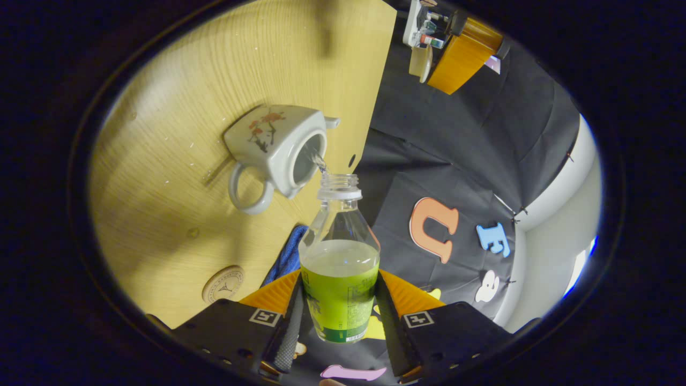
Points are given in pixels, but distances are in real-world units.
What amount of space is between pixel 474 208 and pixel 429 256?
56.0 cm

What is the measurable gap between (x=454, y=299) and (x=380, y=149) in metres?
1.067

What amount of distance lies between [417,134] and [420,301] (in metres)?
1.108

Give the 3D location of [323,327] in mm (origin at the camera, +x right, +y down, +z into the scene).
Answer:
(-19, 131, 111)

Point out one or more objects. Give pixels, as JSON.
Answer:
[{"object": "teapot", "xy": [278, 148]}, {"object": "coaster", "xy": [223, 284]}, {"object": "pale lid", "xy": [419, 59]}, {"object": "green-labelled water bottle", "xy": [338, 267]}]

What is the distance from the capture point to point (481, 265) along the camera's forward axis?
0.713m

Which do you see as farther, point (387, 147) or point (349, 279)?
point (387, 147)

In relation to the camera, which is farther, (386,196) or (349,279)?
(386,196)

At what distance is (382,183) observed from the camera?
830 millimetres

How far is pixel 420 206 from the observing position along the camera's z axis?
80.6 centimetres

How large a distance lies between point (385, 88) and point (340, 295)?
96.6 cm

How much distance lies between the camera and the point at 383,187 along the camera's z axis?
817 mm

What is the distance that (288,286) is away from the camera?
0.338ft

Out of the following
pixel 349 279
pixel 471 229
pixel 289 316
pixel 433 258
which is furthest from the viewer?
pixel 471 229

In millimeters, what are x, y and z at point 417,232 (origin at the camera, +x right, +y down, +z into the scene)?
(336, 184, 731)

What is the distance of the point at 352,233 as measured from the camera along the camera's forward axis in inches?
4.31

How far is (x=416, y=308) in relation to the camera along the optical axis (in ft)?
0.242

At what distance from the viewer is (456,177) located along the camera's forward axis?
98.2 centimetres
